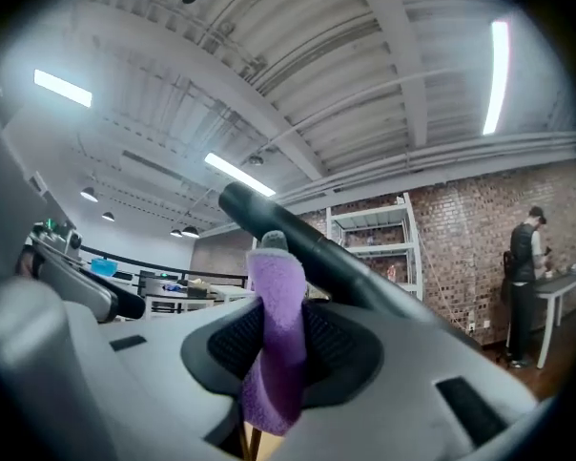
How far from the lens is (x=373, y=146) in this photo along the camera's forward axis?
180.6 cm

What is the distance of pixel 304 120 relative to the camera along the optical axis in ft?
4.23

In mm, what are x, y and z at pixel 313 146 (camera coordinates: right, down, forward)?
(392, -1278, 1987)

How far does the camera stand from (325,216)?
2.57 metres

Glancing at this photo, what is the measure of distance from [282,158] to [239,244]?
272.5 cm

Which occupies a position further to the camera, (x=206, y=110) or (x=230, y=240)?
(x=230, y=240)

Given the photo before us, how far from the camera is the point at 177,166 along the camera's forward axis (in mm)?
2080

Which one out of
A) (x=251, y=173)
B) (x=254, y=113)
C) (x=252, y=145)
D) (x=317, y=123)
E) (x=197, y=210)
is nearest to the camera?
(x=254, y=113)

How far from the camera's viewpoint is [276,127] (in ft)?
4.58

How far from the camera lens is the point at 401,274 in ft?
5.17

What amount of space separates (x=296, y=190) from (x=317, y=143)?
868 millimetres

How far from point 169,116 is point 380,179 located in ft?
11.05

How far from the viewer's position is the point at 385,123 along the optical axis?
140.8 cm

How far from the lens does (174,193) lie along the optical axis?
3.31m

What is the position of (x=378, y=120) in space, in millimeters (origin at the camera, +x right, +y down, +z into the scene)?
(1173, -1402, 1400)

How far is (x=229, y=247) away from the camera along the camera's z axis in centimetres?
433.1

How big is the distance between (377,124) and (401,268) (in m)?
1.93

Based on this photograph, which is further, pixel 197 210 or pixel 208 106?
pixel 197 210

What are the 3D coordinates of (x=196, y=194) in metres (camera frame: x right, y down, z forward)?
(-2.201, -0.872, 3.056)

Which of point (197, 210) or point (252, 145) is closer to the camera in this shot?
point (252, 145)

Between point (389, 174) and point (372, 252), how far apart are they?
115.8cm

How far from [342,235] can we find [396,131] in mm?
1729

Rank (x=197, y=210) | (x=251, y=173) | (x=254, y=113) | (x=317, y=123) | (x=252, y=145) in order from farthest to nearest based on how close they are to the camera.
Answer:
(x=197, y=210) → (x=251, y=173) → (x=252, y=145) → (x=317, y=123) → (x=254, y=113)
